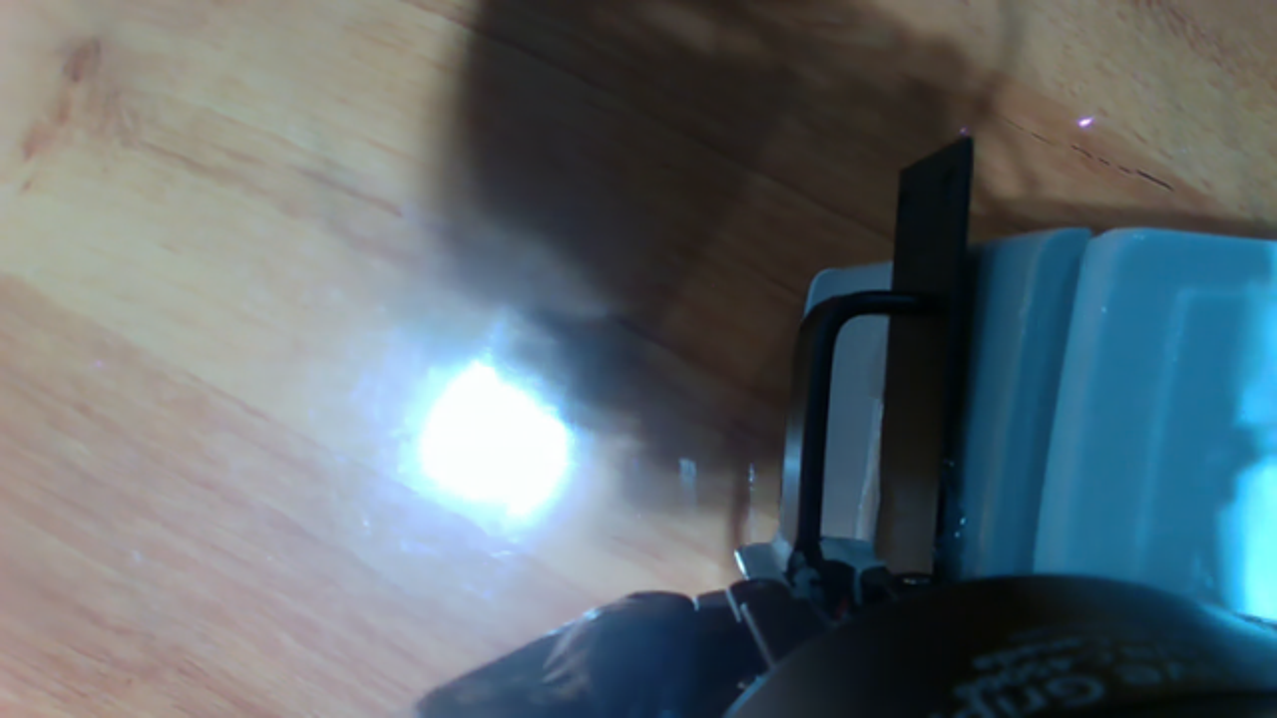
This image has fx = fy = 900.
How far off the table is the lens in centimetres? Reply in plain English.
The lens's height over the table is 36.0 centimeters.
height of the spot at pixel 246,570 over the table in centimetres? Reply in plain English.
Relative to the table, the height of the spot at pixel 246,570 is 0.0 centimeters.
